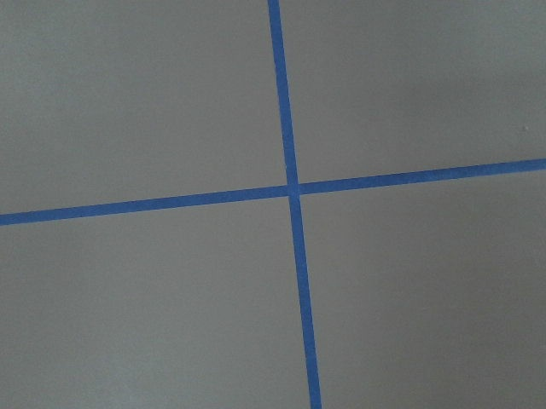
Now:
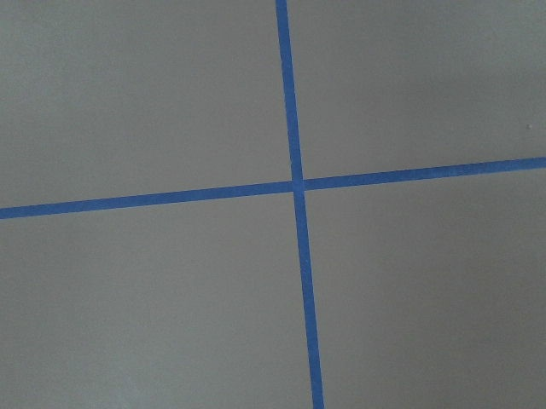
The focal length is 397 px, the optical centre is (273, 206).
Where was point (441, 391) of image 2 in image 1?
[440, 396]
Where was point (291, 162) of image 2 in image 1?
[286, 166]
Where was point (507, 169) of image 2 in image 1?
[503, 171]
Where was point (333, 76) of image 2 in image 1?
[327, 79]
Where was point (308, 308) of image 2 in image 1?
[305, 313]
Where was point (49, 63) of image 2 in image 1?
[42, 69]
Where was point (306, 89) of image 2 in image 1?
[301, 93]
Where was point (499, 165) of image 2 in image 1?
[496, 167]
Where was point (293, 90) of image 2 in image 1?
[287, 94]
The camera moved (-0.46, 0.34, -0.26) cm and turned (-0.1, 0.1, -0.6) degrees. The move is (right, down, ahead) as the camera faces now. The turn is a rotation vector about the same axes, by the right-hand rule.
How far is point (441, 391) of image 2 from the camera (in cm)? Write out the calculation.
Same point in image 1: (440, 396)
Lens distortion: small
Corrected for the turn = (440, 396) rotated by (0.1, -0.1, 0.6) degrees = (437, 397)
Disparity in y = 397 - 391 = 6 px, too small to triangulate
Estimated depth: about 35.2 cm
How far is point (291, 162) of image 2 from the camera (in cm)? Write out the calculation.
Same point in image 1: (286, 166)
Lens distortion: small
Corrected for the turn = (286, 166) rotated by (0.1, -0.1, 0.6) degrees = (286, 165)
Disparity in x = 286 - 291 = -5 px, too small to triangulate
Estimated depth: about 35.3 cm
